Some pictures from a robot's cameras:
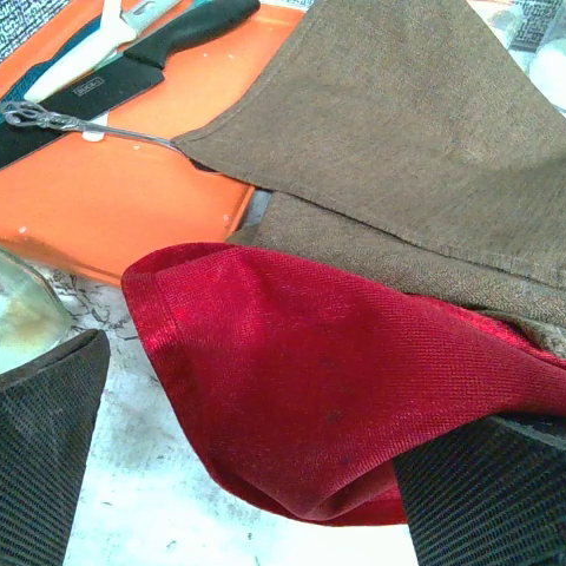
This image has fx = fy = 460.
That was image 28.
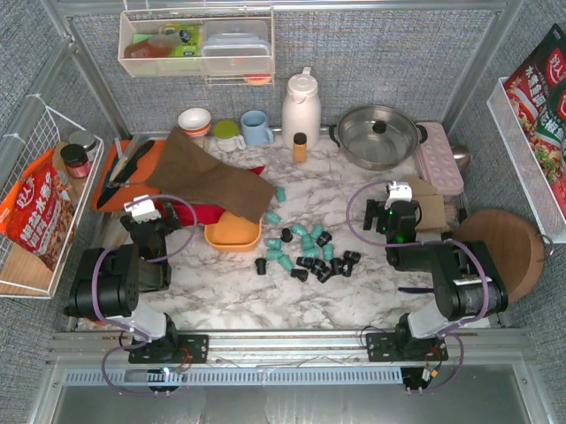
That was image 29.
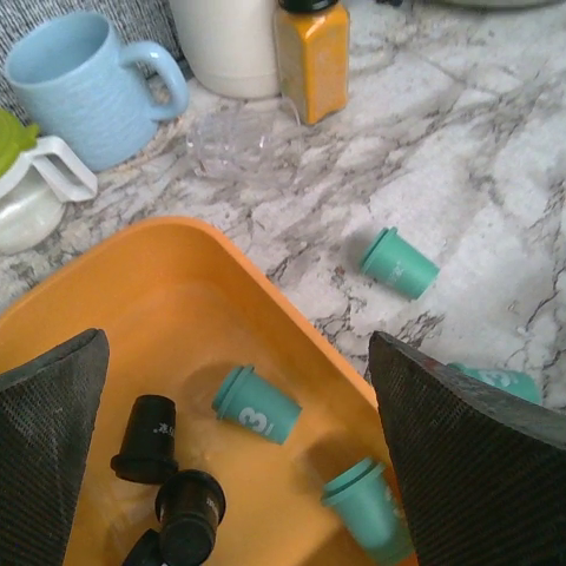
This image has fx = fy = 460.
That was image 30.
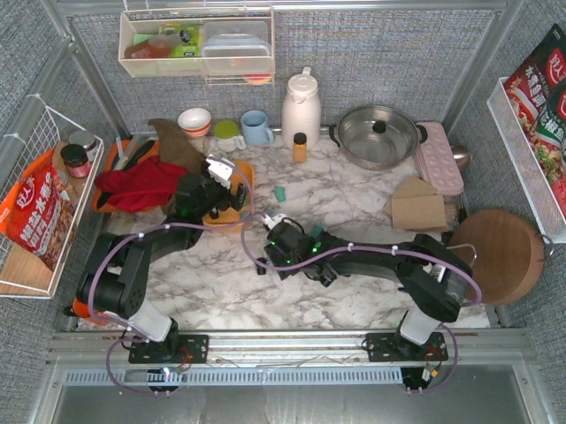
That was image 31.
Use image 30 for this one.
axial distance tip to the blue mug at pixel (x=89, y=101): 24 cm
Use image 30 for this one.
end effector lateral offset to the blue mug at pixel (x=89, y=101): left 11 cm
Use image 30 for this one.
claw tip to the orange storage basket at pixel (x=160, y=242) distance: 15 cm
